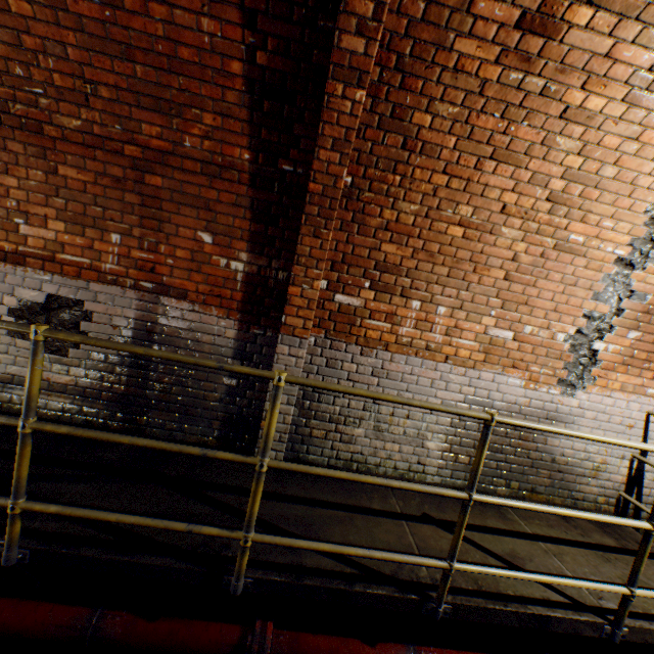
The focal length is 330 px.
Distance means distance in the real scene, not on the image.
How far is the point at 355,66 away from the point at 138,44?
154cm

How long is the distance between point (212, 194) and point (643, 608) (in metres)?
4.59

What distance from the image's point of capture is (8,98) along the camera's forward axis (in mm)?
2529

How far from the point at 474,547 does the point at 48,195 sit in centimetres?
461

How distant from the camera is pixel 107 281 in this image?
2982 mm

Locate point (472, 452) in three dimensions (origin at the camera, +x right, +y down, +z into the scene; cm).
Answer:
(155, 133, 347)

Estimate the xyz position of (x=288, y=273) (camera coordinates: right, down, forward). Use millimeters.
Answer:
(-359, -502, 3061)

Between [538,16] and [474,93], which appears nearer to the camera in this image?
[538,16]

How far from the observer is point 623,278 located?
3.16m

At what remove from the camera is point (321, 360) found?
322 centimetres

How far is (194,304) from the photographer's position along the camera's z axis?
306 cm

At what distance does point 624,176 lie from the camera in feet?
8.61

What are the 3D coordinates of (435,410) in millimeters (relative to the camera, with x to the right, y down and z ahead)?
(624, 478, 1875)

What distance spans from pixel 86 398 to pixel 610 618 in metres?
4.49

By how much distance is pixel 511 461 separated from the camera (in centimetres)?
352

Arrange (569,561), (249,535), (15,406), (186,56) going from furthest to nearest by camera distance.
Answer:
(15,406), (569,561), (186,56), (249,535)

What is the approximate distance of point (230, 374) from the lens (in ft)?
10.5

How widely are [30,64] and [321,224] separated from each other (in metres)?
2.41

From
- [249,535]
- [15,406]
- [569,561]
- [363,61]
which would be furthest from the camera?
[15,406]

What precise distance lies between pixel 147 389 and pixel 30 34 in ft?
9.22

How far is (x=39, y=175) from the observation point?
9.06 feet

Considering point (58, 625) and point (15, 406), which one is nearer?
point (58, 625)

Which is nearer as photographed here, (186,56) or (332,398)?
(186,56)
